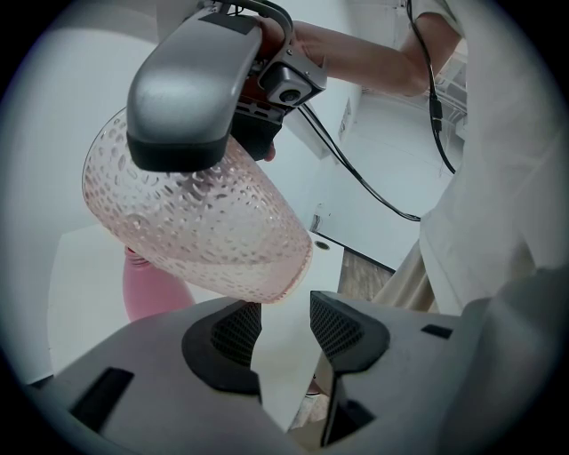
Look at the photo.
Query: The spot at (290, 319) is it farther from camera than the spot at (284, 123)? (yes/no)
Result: no
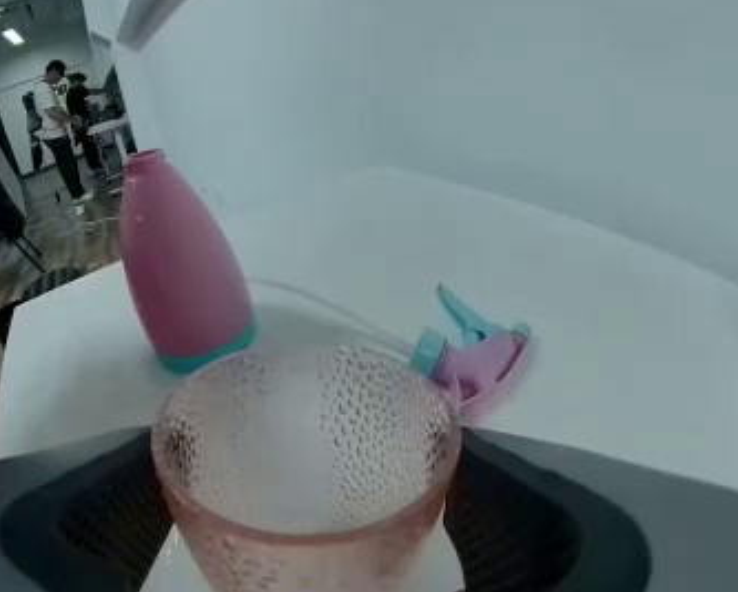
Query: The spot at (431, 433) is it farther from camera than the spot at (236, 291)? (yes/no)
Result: no
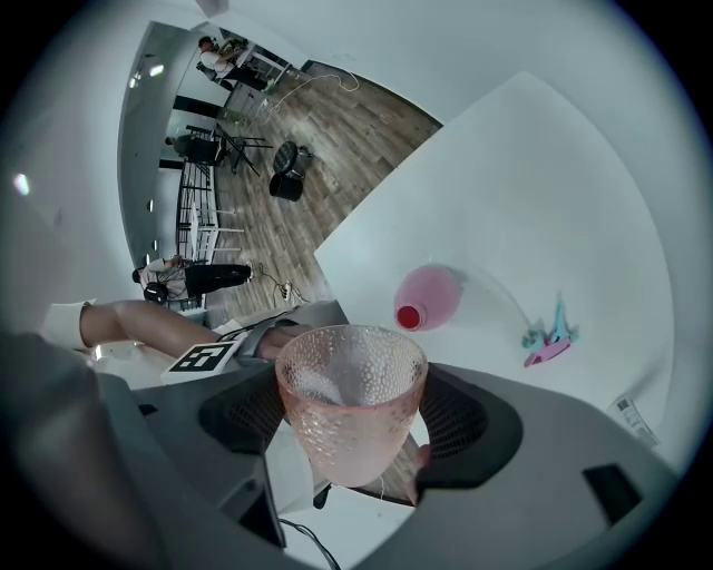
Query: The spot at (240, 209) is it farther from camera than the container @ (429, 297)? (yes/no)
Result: yes
